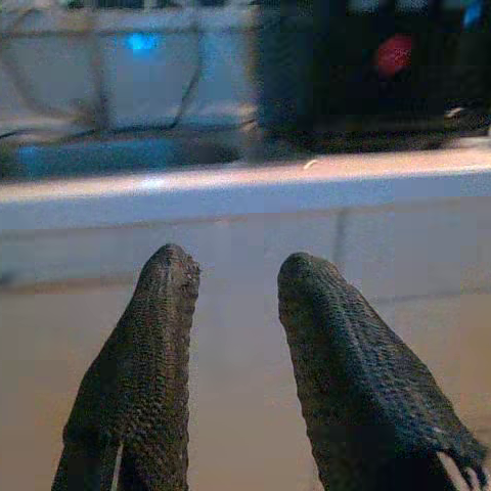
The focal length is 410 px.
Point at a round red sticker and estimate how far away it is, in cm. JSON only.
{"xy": [393, 55], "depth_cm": 55.0}
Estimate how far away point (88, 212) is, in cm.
38.5
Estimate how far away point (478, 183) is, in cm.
45.0
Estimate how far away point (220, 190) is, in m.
0.398
